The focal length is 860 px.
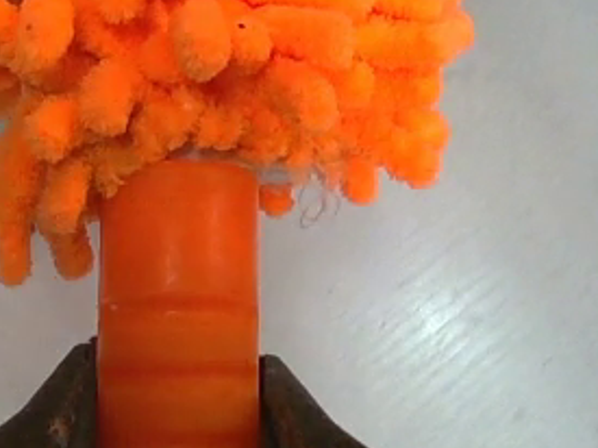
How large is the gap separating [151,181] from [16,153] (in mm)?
19

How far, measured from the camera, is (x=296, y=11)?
0.116 m

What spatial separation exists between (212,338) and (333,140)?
0.034 metres

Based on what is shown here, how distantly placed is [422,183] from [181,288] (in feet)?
0.143

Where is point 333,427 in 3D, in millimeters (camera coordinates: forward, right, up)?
(107, 4, -25)

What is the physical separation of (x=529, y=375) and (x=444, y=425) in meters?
0.037

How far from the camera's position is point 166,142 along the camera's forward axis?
0.375 feet

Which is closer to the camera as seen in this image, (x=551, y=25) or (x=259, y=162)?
(x=259, y=162)

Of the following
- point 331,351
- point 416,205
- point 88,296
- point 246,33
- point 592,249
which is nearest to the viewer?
point 246,33

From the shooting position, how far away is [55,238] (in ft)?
0.405

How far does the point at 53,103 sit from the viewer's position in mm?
111

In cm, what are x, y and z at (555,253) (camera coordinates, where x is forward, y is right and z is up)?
(30.4, 8.6, -1.0)

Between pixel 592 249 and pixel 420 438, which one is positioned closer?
pixel 420 438

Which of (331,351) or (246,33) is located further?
(331,351)

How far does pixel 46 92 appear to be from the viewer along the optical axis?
11.3 cm

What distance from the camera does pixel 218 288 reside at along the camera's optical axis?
0.382 ft

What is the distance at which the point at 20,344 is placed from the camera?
22.3 cm

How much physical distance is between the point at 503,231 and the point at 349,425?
0.088 m

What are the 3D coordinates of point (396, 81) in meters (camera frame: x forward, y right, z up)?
(0.129, 0.014, 0.021)

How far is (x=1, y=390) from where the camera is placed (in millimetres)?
218

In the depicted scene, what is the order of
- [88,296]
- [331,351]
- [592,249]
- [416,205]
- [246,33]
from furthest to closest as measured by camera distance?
[592,249], [416,205], [331,351], [88,296], [246,33]

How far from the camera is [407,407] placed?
10.51 inches
